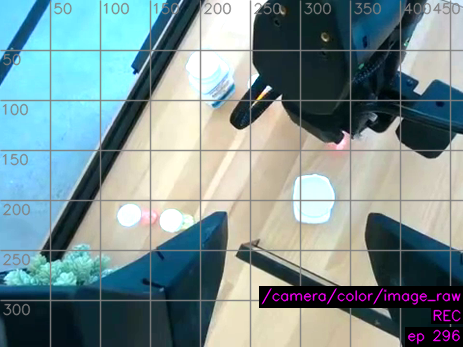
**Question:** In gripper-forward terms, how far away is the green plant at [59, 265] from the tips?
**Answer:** ~18.8cm

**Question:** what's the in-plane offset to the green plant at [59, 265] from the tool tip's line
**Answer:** left 24.1cm, down 15.2cm

